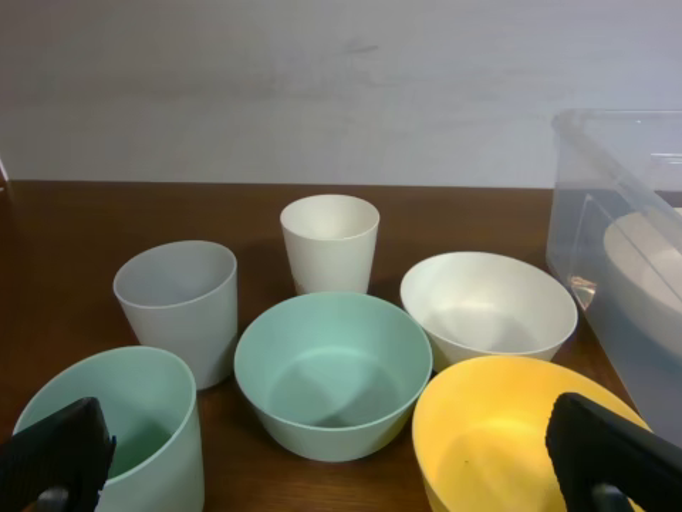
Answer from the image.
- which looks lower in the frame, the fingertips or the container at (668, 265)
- The fingertips
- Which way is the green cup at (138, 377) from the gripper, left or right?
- Left
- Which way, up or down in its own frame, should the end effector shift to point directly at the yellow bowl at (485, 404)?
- Down
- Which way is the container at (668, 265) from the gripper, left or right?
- Right
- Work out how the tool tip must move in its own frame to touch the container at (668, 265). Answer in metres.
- Right by 0.176m, then down by 0.037m, then forward by 0.143m
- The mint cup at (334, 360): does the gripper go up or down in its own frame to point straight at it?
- Down
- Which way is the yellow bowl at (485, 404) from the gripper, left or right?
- Right
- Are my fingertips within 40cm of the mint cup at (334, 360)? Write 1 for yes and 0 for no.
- 1
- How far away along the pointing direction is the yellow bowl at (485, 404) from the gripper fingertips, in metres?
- About 0.140m
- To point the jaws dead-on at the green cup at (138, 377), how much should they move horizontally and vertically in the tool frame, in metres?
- Left by 0.100m, then down by 0.088m
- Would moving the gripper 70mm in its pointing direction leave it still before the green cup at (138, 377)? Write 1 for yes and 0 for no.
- 1
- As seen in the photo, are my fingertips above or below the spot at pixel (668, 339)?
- Below
